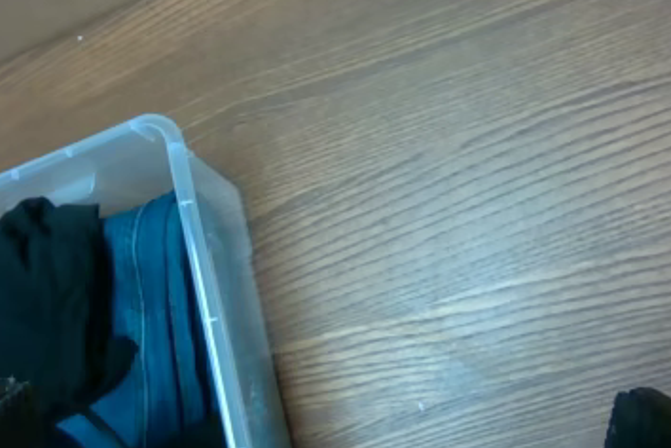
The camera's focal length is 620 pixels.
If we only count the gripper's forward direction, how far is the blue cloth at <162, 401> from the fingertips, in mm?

278 millimetres.

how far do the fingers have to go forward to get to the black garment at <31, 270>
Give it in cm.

32.2 centimetres.

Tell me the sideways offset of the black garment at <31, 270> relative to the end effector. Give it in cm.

Left 22.2 centimetres.

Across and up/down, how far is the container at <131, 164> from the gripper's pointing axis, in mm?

Left 149 millimetres and down 104 millimetres.

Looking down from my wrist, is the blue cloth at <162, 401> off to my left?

Yes.

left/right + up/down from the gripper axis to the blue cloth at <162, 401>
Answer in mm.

Left 121 millimetres and down 259 millimetres.

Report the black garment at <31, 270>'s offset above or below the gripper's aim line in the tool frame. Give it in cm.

Down 17.3 centimetres.

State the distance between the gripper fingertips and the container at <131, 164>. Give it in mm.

408 millimetres.

